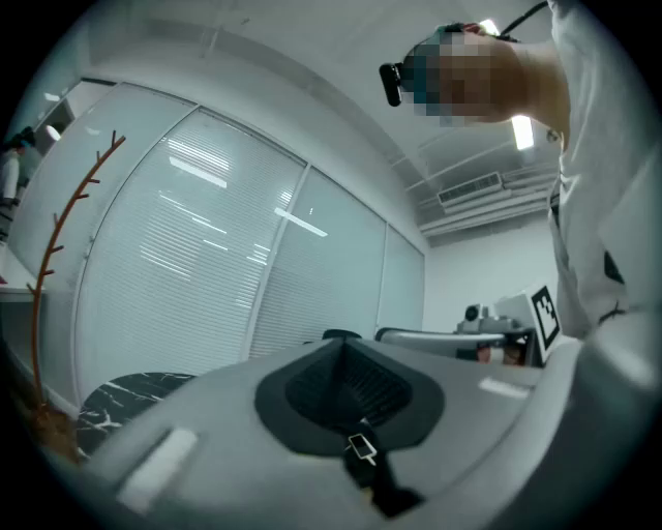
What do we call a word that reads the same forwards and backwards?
It is called a palindrome.
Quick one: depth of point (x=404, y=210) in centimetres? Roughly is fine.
197
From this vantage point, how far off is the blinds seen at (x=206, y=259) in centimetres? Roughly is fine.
67
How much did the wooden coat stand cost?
Can't tell from the photo
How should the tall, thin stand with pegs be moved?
Grip its main pole and keep it upright
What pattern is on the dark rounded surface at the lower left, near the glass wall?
White marble-like veins on black
